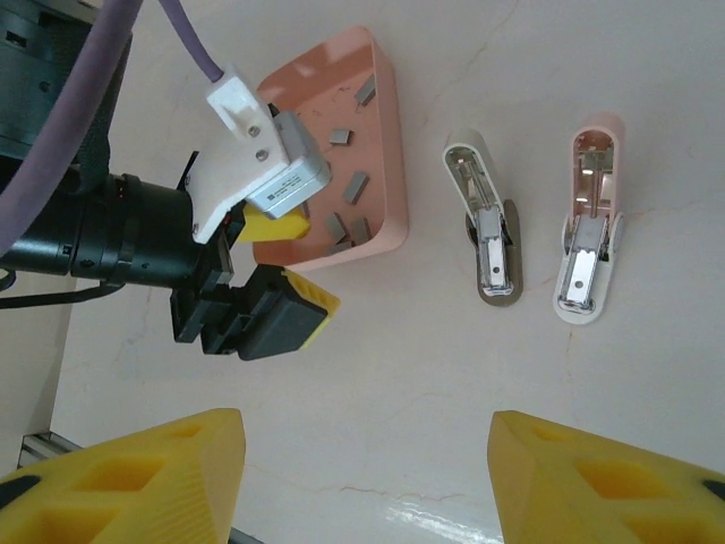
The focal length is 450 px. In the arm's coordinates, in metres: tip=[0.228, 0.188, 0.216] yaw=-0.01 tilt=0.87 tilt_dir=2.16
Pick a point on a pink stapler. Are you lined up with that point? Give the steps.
Pink stapler: pixel (589, 232)
Spot straight below the gripper: (560, 393)
Offset right in the image ~ 0.026 m
Offset up in the image ~ 0.087 m
Image right, in the arm's axes = (cos(yaw), sin(yaw)) = (cos(-0.01), sin(-0.01)) = (1.000, -0.010)
Image up, in the arm's axes = (-sin(yaw), cos(yaw)) = (0.010, 1.000)
Move = offset right * image right + offset up * image up = 0.026 * (1.000, -0.010) + 0.087 * (0.010, 1.000) = (0.027, 0.087) m
New position = tip + move = (0.228, 0.188) + (0.027, 0.087) = (0.255, 0.275) m
Distance to move = sqrt(0.027**2 + 0.087**2) = 0.091 m
Lined up (within 0.02 m)? 0.091 >= 0.02, so no
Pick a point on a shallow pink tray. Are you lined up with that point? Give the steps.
Shallow pink tray: pixel (393, 159)
Spot straight below the gripper: (560, 393)
Offset right in the image ~ -0.100 m
Offset up in the image ~ 0.168 m
Image right, in the arm's axes = (cos(yaw), sin(yaw)) = (cos(-0.01), sin(-0.01)) = (1.000, -0.010)
Image up, in the arm's axes = (-sin(yaw), cos(yaw)) = (0.010, 1.000)
Move = offset right * image right + offset up * image up = -0.100 * (1.000, -0.010) + 0.168 * (0.010, 1.000) = (-0.098, 0.169) m
New position = tip + move = (0.228, 0.188) + (-0.098, 0.169) = (0.130, 0.357) m
Distance to move = sqrt((-0.098)**2 + 0.169**2) = 0.195 m
Lined up (within 0.02 m)? 0.195 >= 0.02, so no
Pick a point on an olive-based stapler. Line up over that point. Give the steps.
Olive-based stapler: pixel (489, 243)
Spot straight below the gripper: (560, 393)
Offset right in the image ~ -0.030 m
Offset up in the image ~ 0.091 m
Image right, in the arm's axes = (cos(yaw), sin(yaw)) = (cos(-0.01), sin(-0.01)) = (1.000, -0.010)
Image up, in the arm's axes = (-sin(yaw), cos(yaw)) = (0.010, 1.000)
Move = offset right * image right + offset up * image up = -0.030 * (1.000, -0.010) + 0.091 * (0.010, 1.000) = (-0.029, 0.091) m
New position = tip + move = (0.228, 0.188) + (-0.029, 0.091) = (0.199, 0.279) m
Distance to move = sqrt((-0.029)**2 + 0.091**2) = 0.096 m
Lined up before moving (within 0.02 m)? 0.096 >= 0.02, so no
